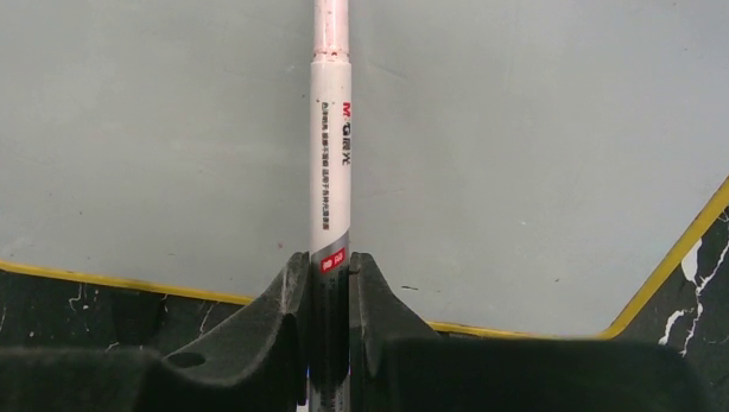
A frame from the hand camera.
Prompt: If I'm looking through this camera, how far away is the white marker at 329,127, in millimeters?
Response: Roughly 122 millimetres.

Prompt: Is the board at 566,92 at less than 90 millimetres from the camera? (yes/no)
Response: No.

Prompt: Tell me the distance between the camera and the spot at pixel 367,208. In millimeters, please.
Response: Roughly 187 millimetres.

